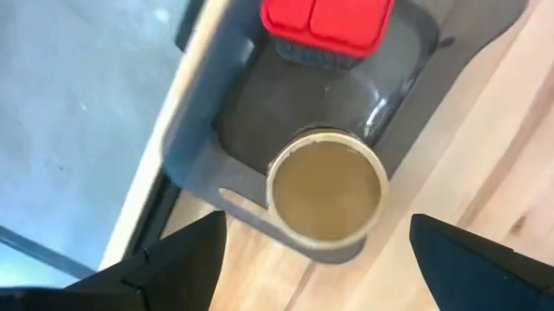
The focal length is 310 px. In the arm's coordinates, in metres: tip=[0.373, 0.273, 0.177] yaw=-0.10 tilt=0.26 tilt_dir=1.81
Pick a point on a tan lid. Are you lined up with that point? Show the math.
Tan lid: at (327, 192)
Going straight down, the gripper lands at: (320, 202)
Offset right in the picture ≈ 0.003 m
Offset up in the picture ≈ 0.005 m
Picture right, in the arm's axes = (cos(yaw), sin(yaw)) = (cos(-0.10), sin(-0.10)) = (0.995, -0.100)
Picture up, in the arm's axes = (-sin(yaw), cos(yaw)) = (0.100, 0.995)
Move = offset right × picture right + offset up × picture up = 0.003 × (0.995, -0.100) + 0.005 × (0.100, 0.995) = (0.003, 0.005) m
New position = tip + move = (0.373, 0.273) + (0.003, 0.005) = (0.376, 0.278) m
Length of the move = √(0.003² + 0.005²) = 0.006 m
Lined up (within 0.02 m)? 0.006 < 0.02, so yes
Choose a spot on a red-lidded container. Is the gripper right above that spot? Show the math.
Red-lidded container: at (327, 23)
Going straight down, the gripper lands at: (320, 202)
Offset right in the picture ≈ 0.003 m
Offset up in the picture ≈ 0.092 m
Picture right, in the arm's axes = (cos(yaw), sin(yaw)) = (cos(-0.10), sin(-0.10)) = (0.995, -0.100)
Picture up, in the arm's axes = (-sin(yaw), cos(yaw)) = (0.100, 0.995)
Move = offset right × picture right + offset up × picture up = 0.003 × (0.995, -0.100) + 0.092 × (0.100, 0.995) = (0.012, 0.091) m
New position = tip + move = (0.373, 0.273) + (0.012, 0.091) = (0.385, 0.364) m
Length of the move = √(0.012² + 0.091²) = 0.092 m
Lined up (within 0.02 m)? 0.092 ≥ 0.02, so no
